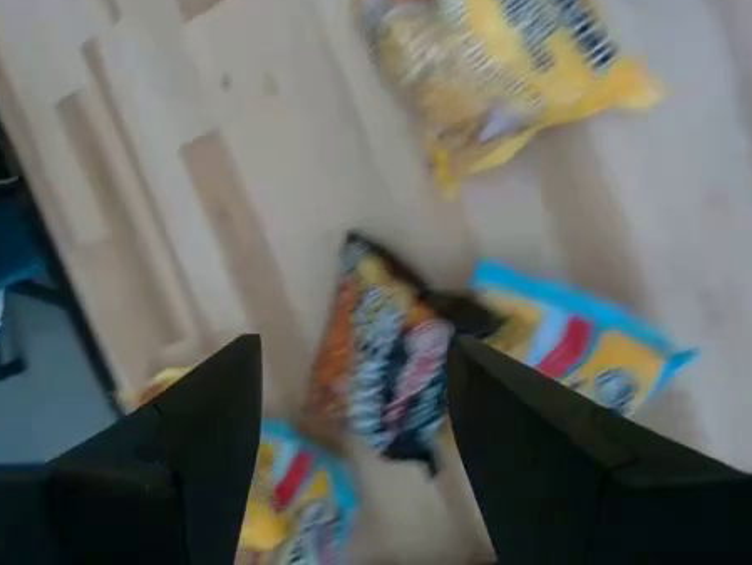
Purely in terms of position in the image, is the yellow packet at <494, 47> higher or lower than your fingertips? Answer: In the image, the yellow packet at <494, 47> appears higher than the fingertips.
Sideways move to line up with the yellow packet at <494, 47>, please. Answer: About 3.6 in to the right, I think.
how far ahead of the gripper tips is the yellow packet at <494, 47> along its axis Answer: Roughly 8.6 in ahead of the tips.
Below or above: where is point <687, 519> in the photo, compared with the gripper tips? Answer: In the photo, point <687, 519> is below the gripper tips.
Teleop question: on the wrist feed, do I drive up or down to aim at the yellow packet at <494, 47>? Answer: Up, in the camera frame.
